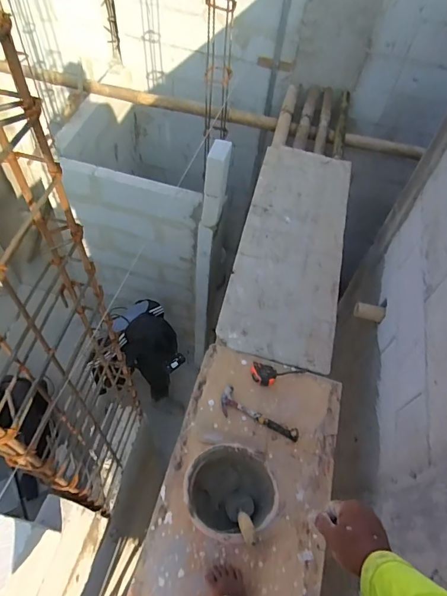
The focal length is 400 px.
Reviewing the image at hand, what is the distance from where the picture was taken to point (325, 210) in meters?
1.96

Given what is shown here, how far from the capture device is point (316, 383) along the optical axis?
1.46 meters

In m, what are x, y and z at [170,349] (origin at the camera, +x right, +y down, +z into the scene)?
(-0.265, 0.256, 2.022)

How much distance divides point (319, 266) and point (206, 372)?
704 millimetres

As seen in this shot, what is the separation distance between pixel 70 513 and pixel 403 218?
1.66 metres

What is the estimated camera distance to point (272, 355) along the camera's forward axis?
1.51 m

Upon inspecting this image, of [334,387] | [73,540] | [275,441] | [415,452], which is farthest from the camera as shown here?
[334,387]

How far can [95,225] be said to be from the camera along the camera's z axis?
273.6cm

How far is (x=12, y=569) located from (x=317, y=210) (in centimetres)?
174.1

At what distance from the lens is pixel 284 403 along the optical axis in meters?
1.40

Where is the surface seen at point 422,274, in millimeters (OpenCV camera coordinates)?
(675, -82, 1372)

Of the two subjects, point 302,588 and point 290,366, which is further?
point 290,366

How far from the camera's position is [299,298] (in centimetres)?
164.9

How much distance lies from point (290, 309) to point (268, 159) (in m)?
0.95

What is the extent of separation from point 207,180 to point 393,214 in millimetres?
878

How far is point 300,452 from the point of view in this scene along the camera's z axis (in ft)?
4.31

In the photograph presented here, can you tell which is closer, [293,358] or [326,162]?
[293,358]

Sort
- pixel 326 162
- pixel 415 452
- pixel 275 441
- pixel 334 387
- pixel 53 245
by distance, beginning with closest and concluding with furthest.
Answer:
pixel 53 245 → pixel 415 452 → pixel 275 441 → pixel 334 387 → pixel 326 162

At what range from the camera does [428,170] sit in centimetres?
162.9

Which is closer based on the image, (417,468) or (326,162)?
(417,468)

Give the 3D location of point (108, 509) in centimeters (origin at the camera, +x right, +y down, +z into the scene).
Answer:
(-36.0, 66.4, 126.7)

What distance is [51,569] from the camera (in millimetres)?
890

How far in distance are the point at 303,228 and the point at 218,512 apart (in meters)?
1.25
